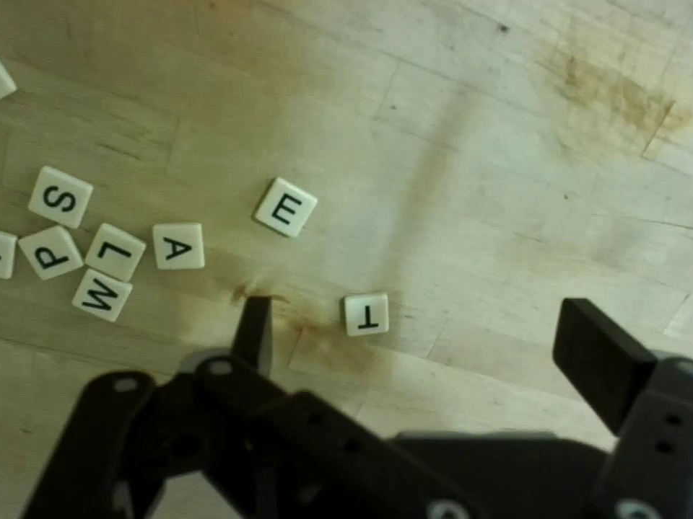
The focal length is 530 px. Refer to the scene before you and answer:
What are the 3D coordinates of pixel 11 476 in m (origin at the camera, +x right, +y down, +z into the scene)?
(-0.161, 0.105, 0.245)

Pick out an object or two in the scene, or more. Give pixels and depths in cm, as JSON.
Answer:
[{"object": "tile", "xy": [178, 245], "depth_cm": 20.7}]

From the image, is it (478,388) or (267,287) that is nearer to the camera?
(267,287)

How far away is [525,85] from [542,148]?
0.027 metres

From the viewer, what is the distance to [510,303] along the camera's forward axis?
0.799 ft

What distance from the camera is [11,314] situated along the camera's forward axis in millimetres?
212

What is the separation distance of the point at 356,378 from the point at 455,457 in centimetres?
16.0

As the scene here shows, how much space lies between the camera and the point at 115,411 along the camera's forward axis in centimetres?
9.6

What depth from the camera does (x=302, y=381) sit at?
246mm

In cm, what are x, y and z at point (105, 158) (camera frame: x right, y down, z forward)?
(-9.0, -3.8, 19.3)

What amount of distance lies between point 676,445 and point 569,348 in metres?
0.070

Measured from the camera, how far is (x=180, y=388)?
0.371 feet

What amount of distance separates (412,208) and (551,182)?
5.8cm

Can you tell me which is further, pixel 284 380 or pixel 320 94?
pixel 284 380

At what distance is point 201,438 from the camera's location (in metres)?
0.112

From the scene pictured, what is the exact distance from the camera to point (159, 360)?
231 millimetres

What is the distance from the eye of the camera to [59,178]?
19.0 cm

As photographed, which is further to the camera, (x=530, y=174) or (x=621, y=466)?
(x=530, y=174)
